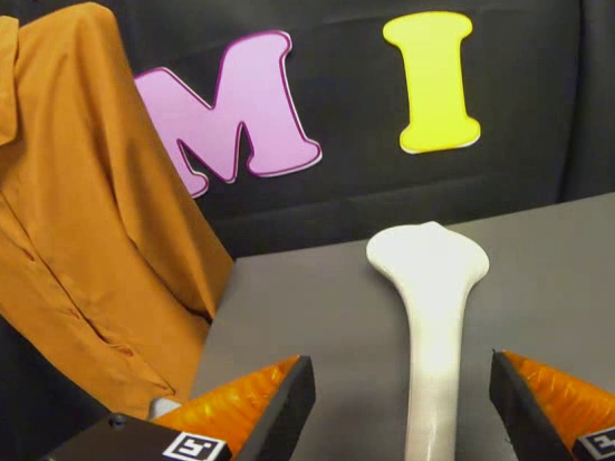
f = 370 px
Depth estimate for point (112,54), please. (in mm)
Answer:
258
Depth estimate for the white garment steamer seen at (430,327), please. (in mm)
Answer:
261
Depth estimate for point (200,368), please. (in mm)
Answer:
357
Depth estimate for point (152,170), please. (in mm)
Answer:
313
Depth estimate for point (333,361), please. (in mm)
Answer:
318
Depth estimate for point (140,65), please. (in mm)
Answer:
626
